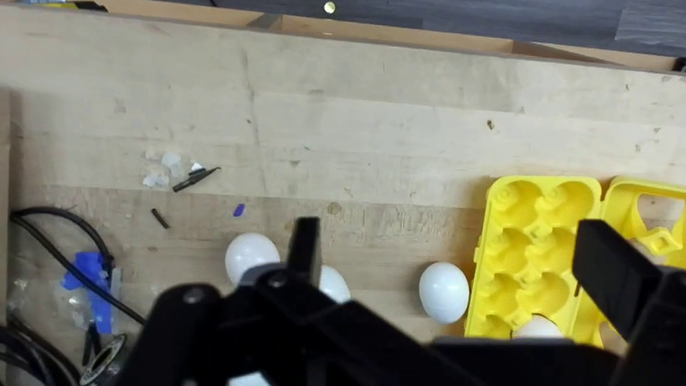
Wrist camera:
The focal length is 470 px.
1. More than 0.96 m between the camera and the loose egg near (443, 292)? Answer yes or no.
no
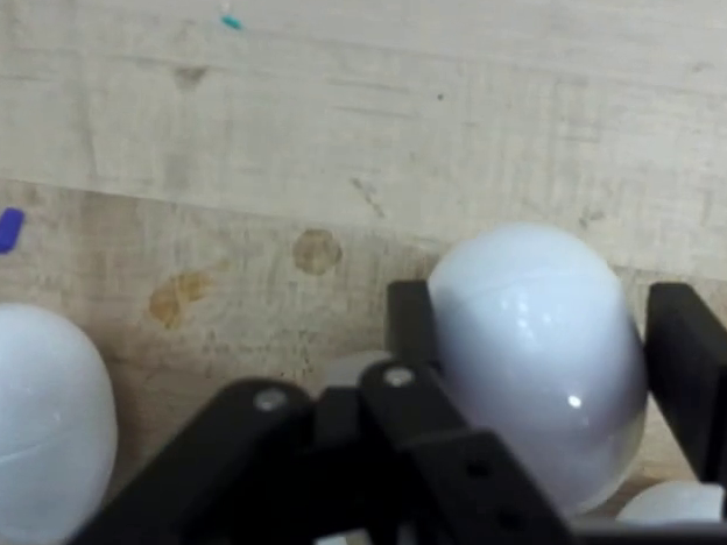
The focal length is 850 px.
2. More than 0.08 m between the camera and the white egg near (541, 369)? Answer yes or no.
yes
